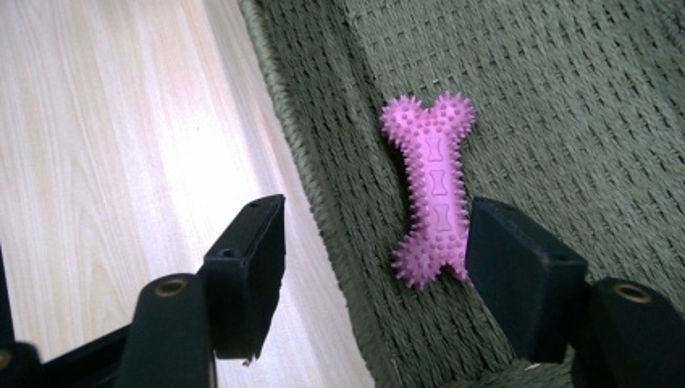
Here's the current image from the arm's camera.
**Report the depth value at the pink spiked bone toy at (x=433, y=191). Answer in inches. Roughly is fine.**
Maybe 8 inches.

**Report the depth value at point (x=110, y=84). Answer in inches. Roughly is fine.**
Maybe 11 inches.

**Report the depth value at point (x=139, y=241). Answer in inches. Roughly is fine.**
Maybe 10 inches.

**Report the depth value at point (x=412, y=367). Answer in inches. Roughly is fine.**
Maybe 8 inches.

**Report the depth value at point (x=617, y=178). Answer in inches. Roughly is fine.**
Maybe 9 inches.

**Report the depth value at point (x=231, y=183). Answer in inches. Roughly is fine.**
Maybe 10 inches.

